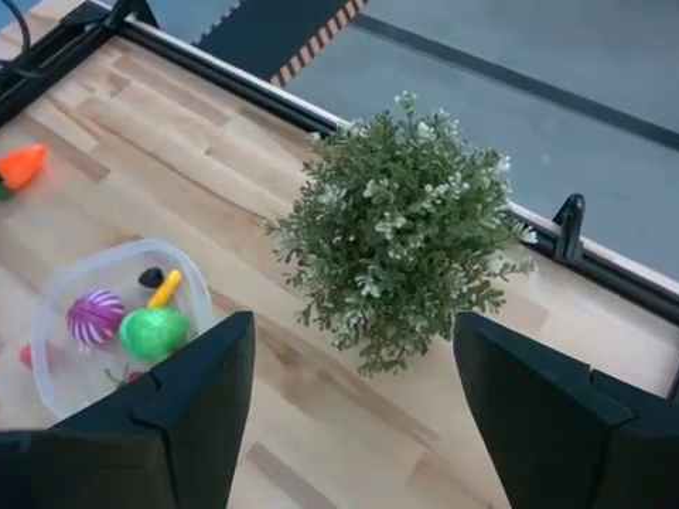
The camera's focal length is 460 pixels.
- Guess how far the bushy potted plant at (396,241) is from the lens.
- 29.0 cm
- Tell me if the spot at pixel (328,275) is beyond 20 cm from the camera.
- yes
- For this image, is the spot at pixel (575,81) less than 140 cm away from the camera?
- no
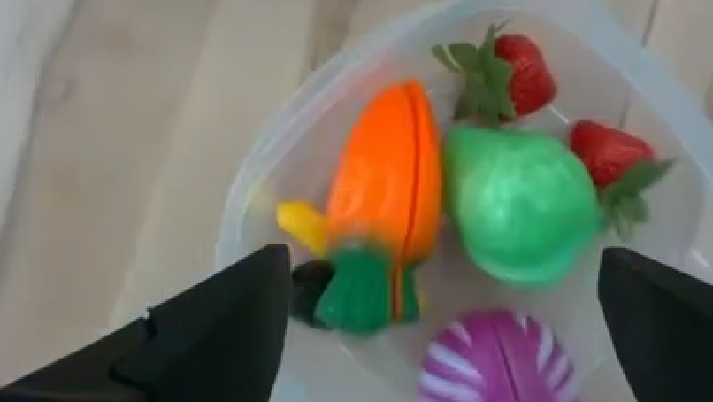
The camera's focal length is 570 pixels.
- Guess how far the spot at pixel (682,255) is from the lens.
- 24.1 cm
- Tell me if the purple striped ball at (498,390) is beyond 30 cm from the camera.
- no
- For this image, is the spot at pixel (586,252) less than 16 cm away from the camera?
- no
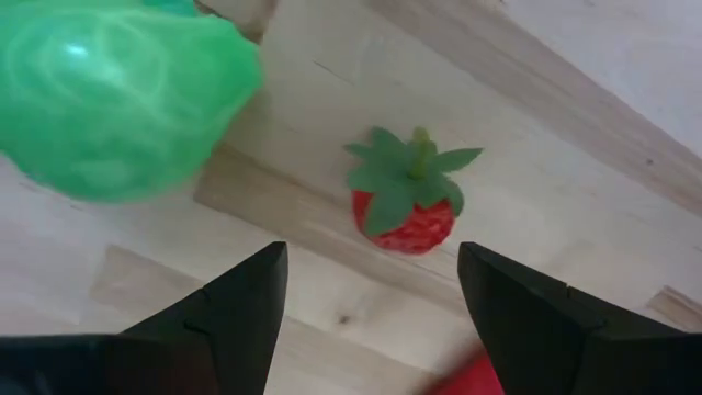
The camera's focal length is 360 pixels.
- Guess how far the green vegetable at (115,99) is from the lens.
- 7.0 cm
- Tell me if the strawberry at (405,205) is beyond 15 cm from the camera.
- no
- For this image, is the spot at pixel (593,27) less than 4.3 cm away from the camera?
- no
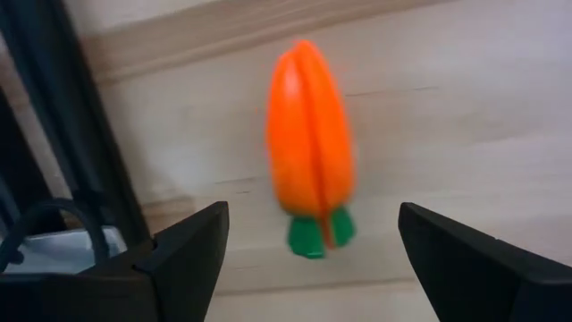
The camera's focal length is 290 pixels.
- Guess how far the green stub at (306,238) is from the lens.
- 13.9 cm
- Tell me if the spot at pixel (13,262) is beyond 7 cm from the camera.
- yes
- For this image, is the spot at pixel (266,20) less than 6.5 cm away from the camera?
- no
